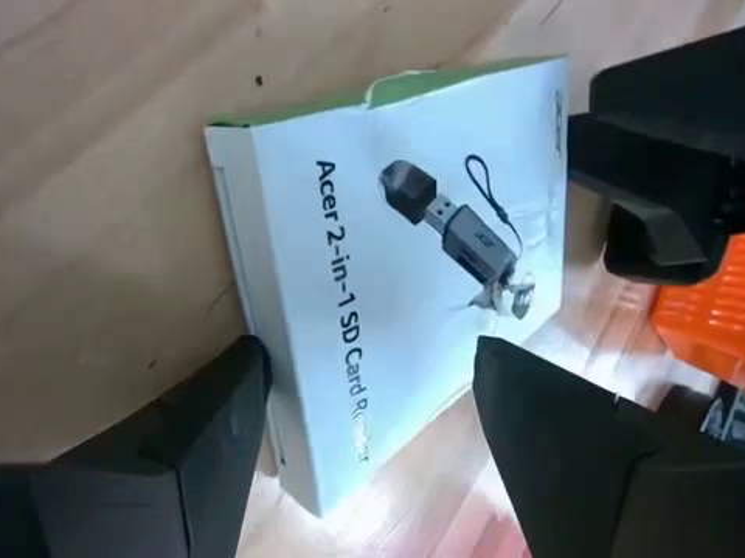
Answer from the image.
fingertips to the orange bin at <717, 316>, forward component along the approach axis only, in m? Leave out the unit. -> 0.139
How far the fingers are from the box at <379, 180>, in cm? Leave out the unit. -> 3.9
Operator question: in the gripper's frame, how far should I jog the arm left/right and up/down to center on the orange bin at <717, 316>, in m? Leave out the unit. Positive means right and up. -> +0.186, -0.053
